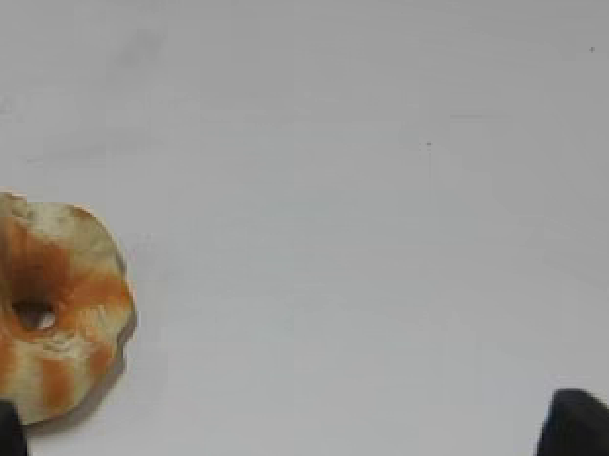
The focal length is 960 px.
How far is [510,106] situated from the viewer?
0.449 metres

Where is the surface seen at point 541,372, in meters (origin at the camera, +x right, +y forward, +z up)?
(0.088, 0.355, -0.054)

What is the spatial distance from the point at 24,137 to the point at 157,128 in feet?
0.204

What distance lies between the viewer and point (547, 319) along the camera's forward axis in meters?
0.371

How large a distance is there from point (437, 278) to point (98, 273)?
13.4cm

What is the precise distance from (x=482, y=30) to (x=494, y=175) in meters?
0.099

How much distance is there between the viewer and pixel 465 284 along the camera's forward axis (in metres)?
0.383

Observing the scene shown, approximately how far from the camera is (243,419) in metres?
0.348

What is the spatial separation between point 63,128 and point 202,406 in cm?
17.0

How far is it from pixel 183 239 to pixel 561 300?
156mm

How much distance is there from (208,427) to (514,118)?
0.670ft

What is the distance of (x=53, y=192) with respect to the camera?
42.6 centimetres

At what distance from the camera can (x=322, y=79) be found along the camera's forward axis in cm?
46.9

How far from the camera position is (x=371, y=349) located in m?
0.365

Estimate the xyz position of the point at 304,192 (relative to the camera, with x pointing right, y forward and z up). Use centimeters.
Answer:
(0.0, 42.0, 1.5)

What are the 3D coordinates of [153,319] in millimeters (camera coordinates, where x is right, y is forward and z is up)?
(-60, 380, -37)

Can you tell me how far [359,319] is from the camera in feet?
1.230

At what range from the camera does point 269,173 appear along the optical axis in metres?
0.429
